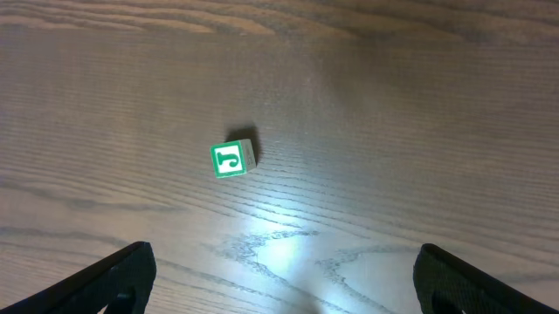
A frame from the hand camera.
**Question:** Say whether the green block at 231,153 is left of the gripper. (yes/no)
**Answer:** yes

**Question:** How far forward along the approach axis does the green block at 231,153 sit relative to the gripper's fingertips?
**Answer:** About 151 mm along the axis.

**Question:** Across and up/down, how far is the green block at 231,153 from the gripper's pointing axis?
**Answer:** You'd move 42 mm left and 32 mm down.

